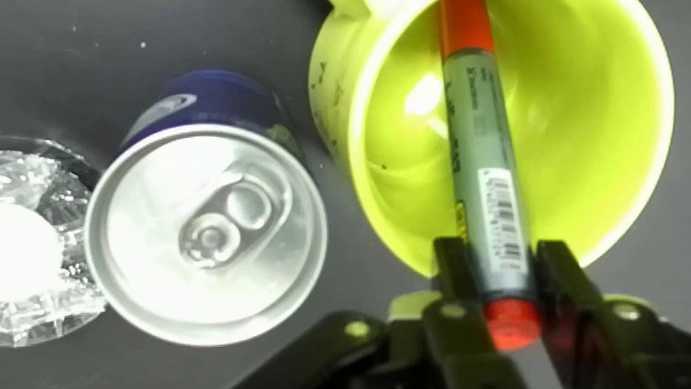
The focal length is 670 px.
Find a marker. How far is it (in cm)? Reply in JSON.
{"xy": [487, 196], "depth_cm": 16.6}
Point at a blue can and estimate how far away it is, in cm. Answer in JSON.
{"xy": [208, 216], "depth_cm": 14.7}
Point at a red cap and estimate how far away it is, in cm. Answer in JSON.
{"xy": [512, 312], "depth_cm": 15.1}
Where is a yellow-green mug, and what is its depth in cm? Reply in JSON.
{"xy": [585, 70], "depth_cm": 19.7}
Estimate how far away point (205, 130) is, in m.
0.141
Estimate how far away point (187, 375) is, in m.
0.274
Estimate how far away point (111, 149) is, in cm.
24.0
